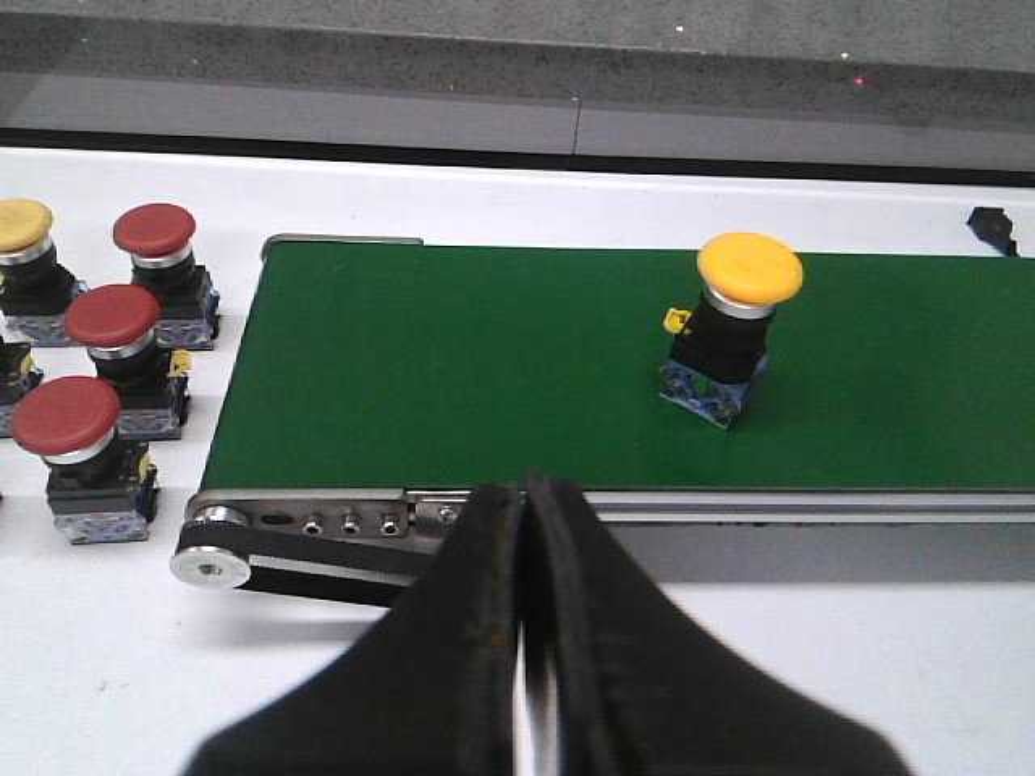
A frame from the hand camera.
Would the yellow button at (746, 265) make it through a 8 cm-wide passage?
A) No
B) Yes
B

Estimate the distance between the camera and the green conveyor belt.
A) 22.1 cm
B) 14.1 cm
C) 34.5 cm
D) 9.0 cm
C

